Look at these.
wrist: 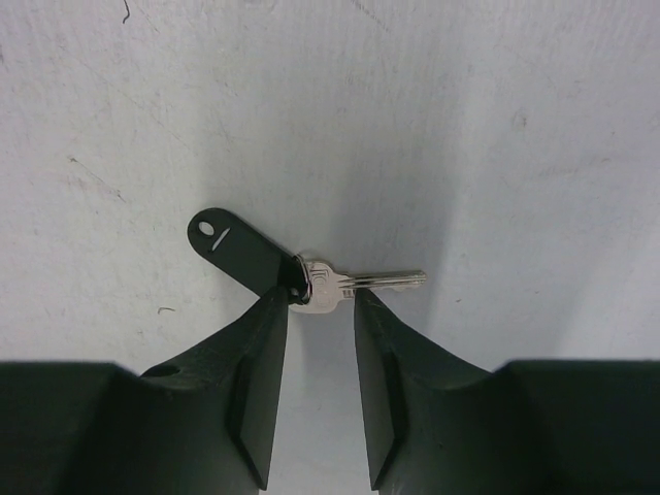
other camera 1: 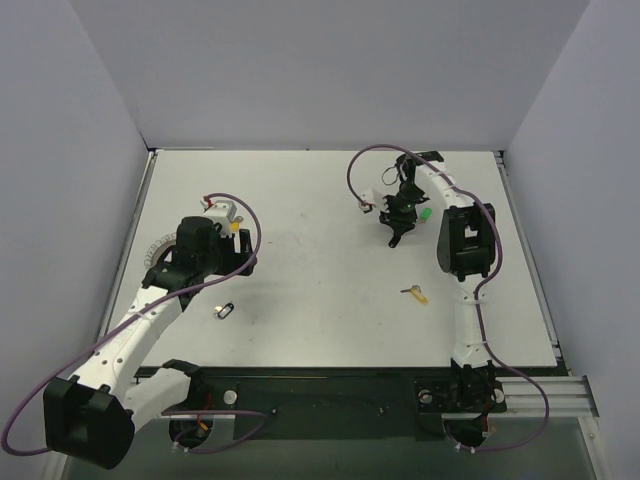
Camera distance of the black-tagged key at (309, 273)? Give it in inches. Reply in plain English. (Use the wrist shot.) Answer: I'd estimate 5.9 inches.
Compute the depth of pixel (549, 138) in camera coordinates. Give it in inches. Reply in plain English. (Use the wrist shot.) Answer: Somewhere near 4.8 inches.
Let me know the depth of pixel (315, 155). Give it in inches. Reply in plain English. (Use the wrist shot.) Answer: It's about 5.1 inches away.
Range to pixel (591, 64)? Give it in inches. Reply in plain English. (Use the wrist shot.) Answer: Somewhere near 4.3 inches.
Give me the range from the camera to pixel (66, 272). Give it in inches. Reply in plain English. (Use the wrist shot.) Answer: The depth is 6.3 inches.
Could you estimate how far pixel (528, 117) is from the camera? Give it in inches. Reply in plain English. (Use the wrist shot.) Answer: 4.7 inches from the camera.
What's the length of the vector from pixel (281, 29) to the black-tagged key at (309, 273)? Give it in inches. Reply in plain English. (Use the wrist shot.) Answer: Looks like 3.2 inches.
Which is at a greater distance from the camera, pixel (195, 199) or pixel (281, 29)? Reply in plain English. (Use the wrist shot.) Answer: Pixel (195, 199) is deeper.
